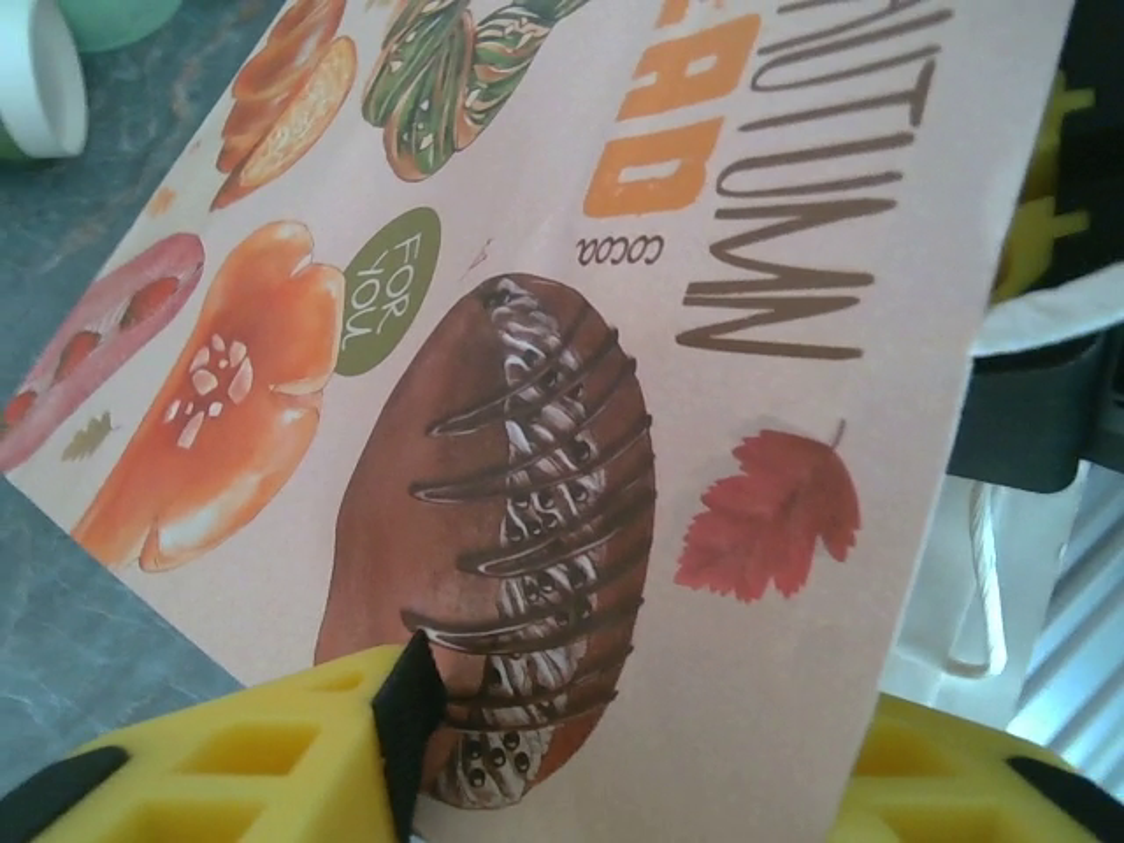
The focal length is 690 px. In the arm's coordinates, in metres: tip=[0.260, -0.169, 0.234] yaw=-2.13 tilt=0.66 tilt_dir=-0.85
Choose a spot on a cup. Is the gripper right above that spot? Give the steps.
Cup: pixel (44, 115)
Spot straight below the gripper: (562, 678)
Offset right in the image ≈ -0.172 m
Offset up in the image ≈ 0.191 m
Image right, in the arm's axes = (cos(yaw), sin(yaw)) = (cos(-2.13), sin(-2.13)) = (-0.531, -0.848)
Image up, in the arm's axes = (-sin(yaw), cos(yaw)) = (0.848, -0.531)
Move = offset right × image right + offset up × image up = -0.172 × (-0.531, -0.848) + 0.191 × (0.848, -0.531) = (0.253, 0.044) m
New position = tip + move = (0.260, -0.169) + (0.253, 0.044) = (0.513, -0.125) m
Distance to move = √(0.253² + 0.044²) = 0.257 m
Lined up (within 0.02 m)? 0.257 ≥ 0.02, so no
